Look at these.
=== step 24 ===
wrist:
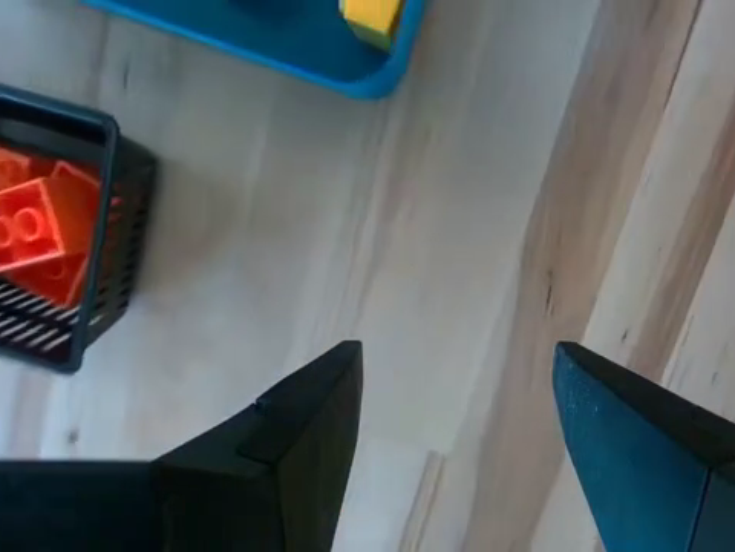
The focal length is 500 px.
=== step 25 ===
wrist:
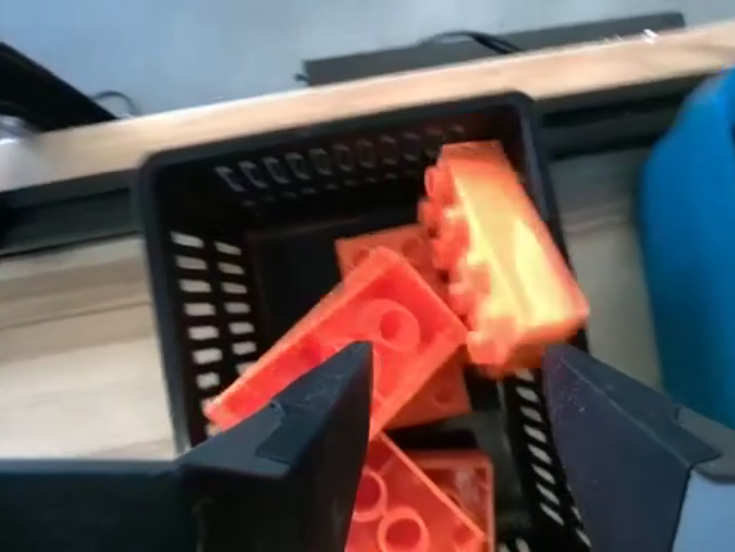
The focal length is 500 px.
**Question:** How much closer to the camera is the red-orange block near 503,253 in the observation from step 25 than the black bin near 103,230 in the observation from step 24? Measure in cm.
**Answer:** 7.1 centimeters

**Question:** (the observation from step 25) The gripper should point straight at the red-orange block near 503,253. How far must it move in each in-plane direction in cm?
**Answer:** right 1.1 centimeters, up 1.7 centimeters

